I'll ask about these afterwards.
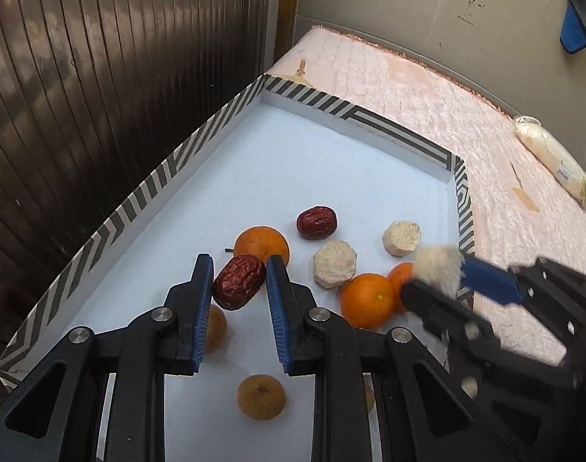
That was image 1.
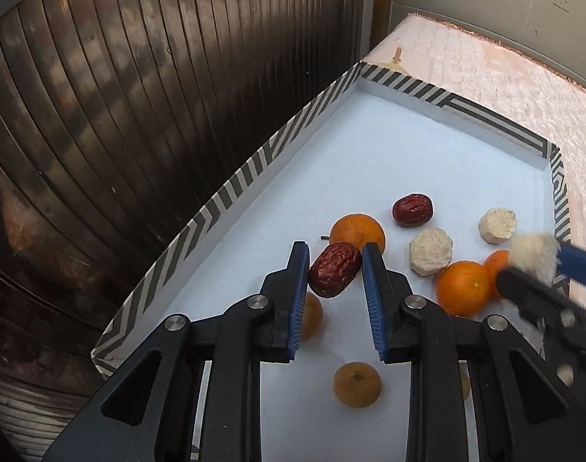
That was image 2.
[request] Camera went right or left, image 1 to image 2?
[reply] Left
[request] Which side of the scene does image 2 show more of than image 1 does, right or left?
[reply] Left
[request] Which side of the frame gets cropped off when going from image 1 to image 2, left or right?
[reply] Right
